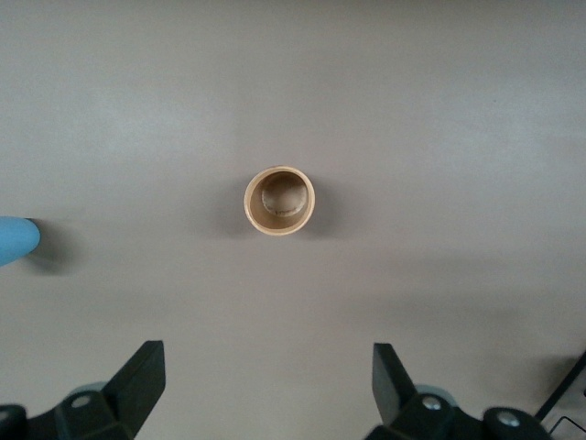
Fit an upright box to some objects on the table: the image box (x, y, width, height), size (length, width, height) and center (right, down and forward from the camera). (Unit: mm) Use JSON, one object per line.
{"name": "beige cup", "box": [244, 166, 71, 70], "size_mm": [85, 79, 115], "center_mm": [-14, -31, 473]}

